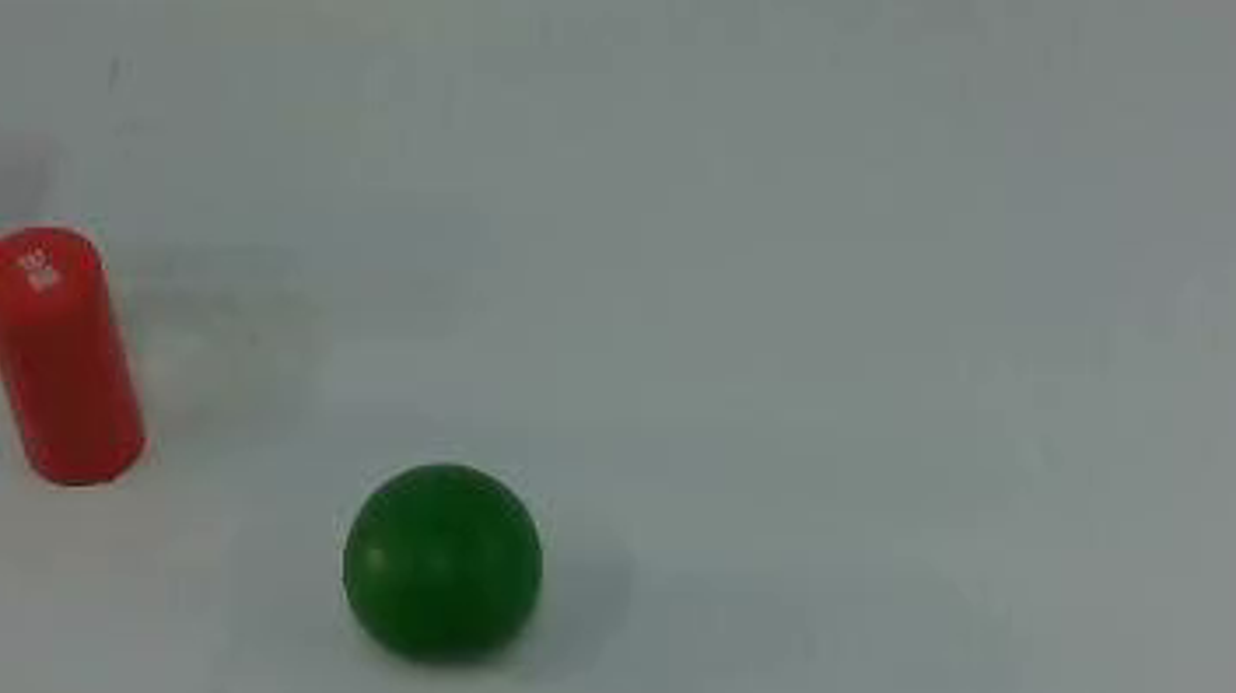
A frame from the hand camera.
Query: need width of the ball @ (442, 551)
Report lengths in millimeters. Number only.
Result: 43
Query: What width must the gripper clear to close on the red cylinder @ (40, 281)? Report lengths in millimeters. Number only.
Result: 27
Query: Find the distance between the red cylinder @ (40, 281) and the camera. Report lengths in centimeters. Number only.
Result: 47.0
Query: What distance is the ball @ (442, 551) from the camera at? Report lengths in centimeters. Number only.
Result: 45.7
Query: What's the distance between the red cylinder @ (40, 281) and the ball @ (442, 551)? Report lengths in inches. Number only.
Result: 4.2
